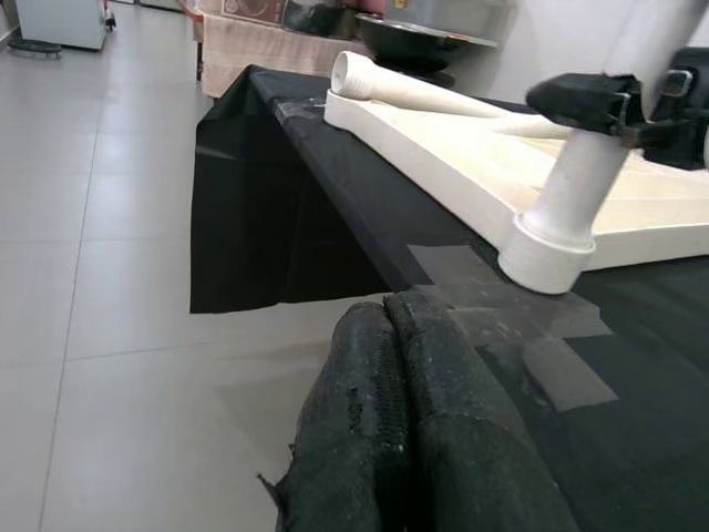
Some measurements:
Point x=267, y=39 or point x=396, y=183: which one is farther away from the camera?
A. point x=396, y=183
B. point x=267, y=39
B

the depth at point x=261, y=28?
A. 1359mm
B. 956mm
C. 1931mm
A

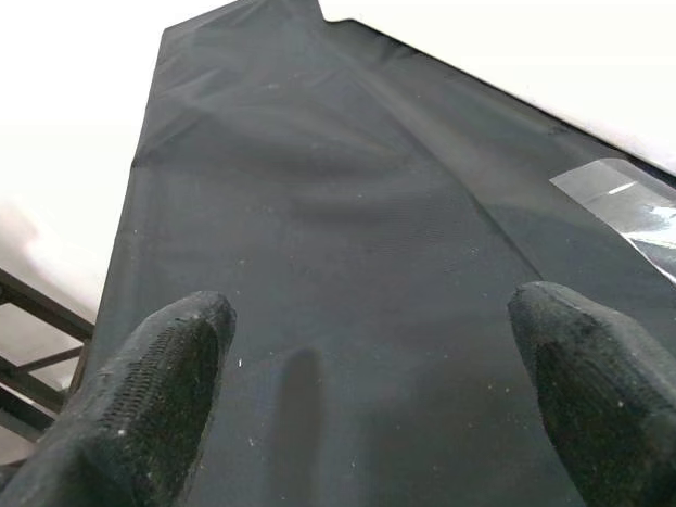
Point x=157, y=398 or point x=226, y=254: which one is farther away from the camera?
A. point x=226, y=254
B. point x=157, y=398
A

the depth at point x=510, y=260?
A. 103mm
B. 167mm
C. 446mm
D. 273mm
B

